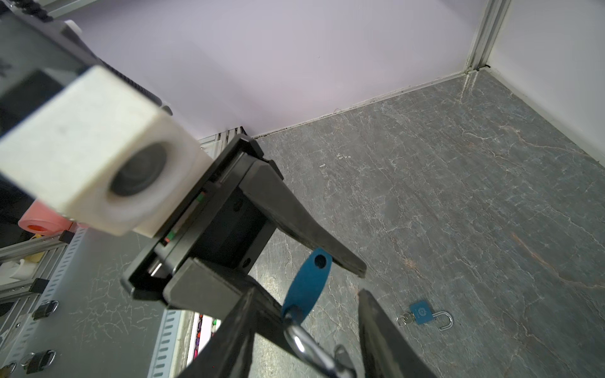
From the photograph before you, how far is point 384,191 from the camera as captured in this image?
44.6 cm

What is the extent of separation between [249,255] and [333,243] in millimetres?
70

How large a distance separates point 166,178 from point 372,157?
47.9 cm

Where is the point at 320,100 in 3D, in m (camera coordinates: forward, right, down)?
(0.640, 0.043, -0.229)

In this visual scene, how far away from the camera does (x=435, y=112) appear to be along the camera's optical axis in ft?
1.728

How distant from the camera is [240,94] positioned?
1.986ft

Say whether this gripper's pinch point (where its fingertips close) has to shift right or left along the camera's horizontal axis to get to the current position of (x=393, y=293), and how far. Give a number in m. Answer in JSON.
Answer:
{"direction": "right", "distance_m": 0.142}

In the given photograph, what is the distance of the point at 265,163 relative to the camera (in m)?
0.123

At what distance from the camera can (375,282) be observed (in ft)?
1.176

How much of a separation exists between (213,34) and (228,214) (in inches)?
20.86

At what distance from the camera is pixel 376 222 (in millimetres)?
414

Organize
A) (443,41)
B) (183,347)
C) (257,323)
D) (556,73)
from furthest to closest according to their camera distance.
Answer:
1. (443,41)
2. (556,73)
3. (183,347)
4. (257,323)

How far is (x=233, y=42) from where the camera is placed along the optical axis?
0.508 meters

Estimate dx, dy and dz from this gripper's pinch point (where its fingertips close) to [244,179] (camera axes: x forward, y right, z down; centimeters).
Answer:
(2.5, -3.3, -5.2)

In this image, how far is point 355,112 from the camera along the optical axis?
600 millimetres

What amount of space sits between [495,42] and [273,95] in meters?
0.601

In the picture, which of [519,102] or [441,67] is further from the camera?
[441,67]

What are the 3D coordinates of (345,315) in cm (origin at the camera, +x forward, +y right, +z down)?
(34.3, 6.4, 20.2)

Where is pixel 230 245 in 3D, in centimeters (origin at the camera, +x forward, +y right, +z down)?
(13.5, -4.8, 3.8)

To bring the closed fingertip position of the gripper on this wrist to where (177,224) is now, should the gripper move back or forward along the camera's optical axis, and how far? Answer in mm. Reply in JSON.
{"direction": "forward", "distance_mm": 22}

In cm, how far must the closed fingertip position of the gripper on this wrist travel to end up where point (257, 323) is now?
2.3

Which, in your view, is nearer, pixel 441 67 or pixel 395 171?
pixel 395 171

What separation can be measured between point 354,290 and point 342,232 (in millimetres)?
100

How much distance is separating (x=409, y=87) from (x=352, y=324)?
611mm

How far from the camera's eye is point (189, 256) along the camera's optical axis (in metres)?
0.110

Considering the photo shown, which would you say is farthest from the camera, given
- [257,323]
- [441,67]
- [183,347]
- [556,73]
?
[441,67]
